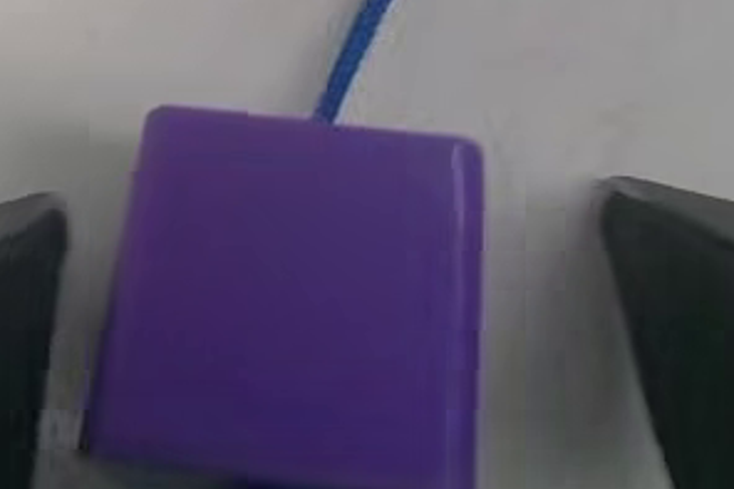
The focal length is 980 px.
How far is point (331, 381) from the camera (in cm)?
7.5
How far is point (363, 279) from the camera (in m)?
0.078
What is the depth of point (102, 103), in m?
0.109
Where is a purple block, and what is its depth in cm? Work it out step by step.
Pixel: (293, 311)
Endpoints: (276, 485), (317, 122)
Size in the image = √((317 - 276)² + (485 - 122)²) = 365 px
Real size ≈ 2.9 cm
Depth = focal length · real size / size in the image = 980 · 2.9 / 365 = 7.8 cm
